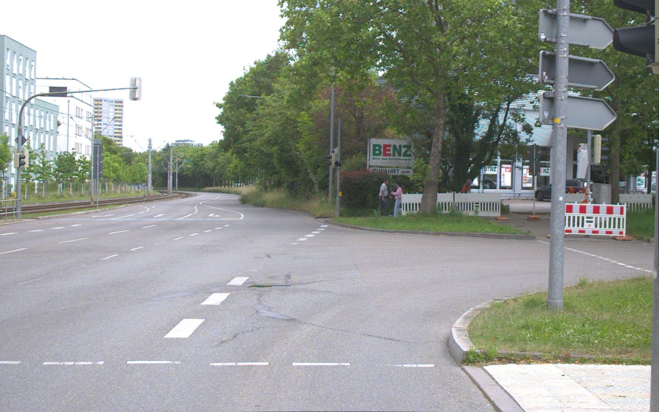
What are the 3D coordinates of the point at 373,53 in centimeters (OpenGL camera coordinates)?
(177, 569, -4538)

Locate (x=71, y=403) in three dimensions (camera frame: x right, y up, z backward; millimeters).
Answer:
(-1820, -1428, -8367)

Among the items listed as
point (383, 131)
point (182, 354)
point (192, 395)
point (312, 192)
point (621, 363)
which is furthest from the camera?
point (312, 192)

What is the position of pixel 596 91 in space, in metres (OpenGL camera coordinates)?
(3.09, 1.26, -13.52)

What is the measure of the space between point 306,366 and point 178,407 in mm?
2044

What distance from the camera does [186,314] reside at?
1351 centimetres

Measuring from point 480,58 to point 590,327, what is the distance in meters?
28.5

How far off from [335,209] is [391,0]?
11.5 meters

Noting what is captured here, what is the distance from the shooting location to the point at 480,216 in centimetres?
4464

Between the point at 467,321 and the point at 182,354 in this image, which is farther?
the point at 467,321

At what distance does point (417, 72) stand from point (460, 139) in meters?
4.80

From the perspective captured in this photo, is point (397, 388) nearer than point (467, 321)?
Yes

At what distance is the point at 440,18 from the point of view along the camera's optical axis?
41.3 meters

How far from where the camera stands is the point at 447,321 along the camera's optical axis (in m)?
13.3

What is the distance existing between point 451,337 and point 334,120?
46789 millimetres

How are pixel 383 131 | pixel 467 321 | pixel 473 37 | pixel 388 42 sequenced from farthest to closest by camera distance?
1. pixel 383 131
2. pixel 388 42
3. pixel 473 37
4. pixel 467 321

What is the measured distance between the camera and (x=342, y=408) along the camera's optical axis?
8.22 metres

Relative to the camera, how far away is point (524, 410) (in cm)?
807

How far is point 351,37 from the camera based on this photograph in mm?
41579

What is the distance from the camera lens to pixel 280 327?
41.7ft

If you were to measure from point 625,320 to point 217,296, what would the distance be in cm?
566

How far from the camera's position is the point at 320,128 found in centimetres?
5893

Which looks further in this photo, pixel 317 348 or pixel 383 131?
pixel 383 131
